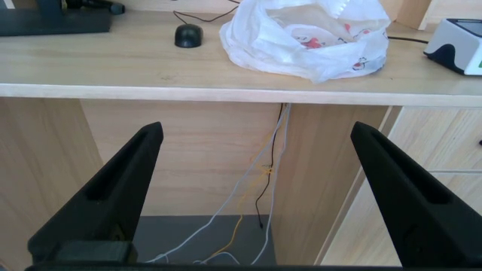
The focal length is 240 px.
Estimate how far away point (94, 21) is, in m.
0.515
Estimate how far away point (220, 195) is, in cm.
111.8
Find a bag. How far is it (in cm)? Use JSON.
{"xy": [317, 40], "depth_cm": 47.4}
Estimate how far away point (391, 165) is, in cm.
9.8
